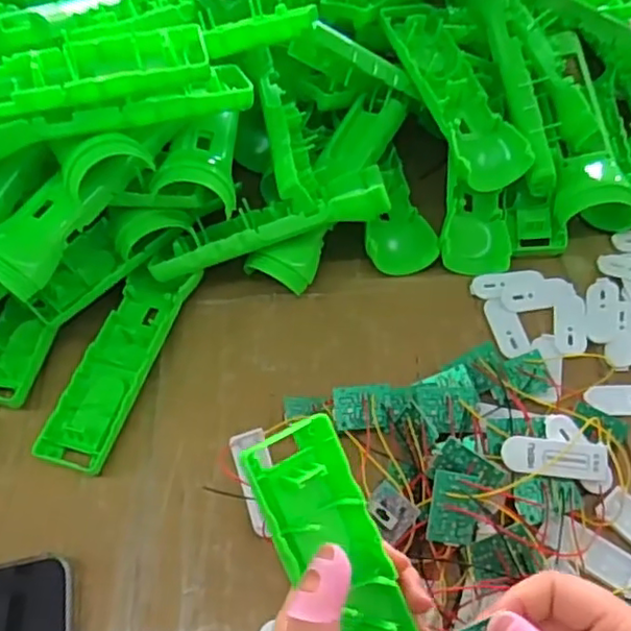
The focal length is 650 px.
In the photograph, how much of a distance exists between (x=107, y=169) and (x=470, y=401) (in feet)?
0.851

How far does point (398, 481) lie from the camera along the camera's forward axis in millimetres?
357

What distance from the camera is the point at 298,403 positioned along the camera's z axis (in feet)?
1.288

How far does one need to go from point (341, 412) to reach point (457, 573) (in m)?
0.109

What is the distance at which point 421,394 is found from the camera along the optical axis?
37.3 centimetres

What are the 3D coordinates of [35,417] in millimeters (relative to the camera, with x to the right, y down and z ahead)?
(-178, 65, 417)

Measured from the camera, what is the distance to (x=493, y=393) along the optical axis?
0.395 metres

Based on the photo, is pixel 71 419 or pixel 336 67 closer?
pixel 71 419

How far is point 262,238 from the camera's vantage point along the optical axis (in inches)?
16.57

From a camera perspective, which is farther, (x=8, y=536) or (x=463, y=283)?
(x=463, y=283)

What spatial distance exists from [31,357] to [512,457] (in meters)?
0.302

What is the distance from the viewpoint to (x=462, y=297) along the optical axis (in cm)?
44.6

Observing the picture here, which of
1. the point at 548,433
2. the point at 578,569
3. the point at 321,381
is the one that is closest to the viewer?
the point at 578,569

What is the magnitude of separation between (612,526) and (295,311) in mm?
234

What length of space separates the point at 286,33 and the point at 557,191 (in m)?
0.212

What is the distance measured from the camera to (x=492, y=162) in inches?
16.82

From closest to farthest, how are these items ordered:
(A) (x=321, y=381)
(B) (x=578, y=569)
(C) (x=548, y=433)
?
(B) (x=578, y=569), (C) (x=548, y=433), (A) (x=321, y=381)

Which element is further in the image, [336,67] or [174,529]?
[336,67]

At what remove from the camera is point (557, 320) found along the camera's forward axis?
1.399 ft

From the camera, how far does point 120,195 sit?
40.5cm

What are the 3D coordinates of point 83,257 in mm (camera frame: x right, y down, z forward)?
(-155, -39, 441)

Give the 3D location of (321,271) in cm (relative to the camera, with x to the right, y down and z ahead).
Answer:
(0.5, -3.1, 46.3)

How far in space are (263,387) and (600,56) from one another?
1.326 feet
